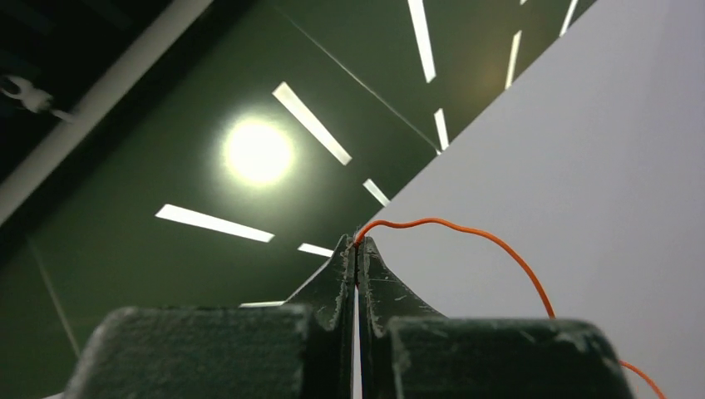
The real-world distance between the point at x=436, y=188 and the point at x=658, y=249 is approximately 38.7 cm.
Seen from the camera, the point at x=543, y=313 lies at a depth of 63.2 cm.
Measured point to point, the point at x=9, y=223 and the point at x=482, y=122 are 125.1 cm apart.
In this image, the depth of the point at x=436, y=188 is roughly 73.0 cm.
The z-distance from the camera to the point at x=633, y=115 is 64.6 cm.
In this image, the depth of the point at x=658, y=249 is roughly 59.8 cm.
As far as I can tell, the point at x=482, y=122 is 72.5 cm from the camera.
Of the point at x=9, y=223 and the point at x=683, y=173, nearest the camera position is the point at x=683, y=173.
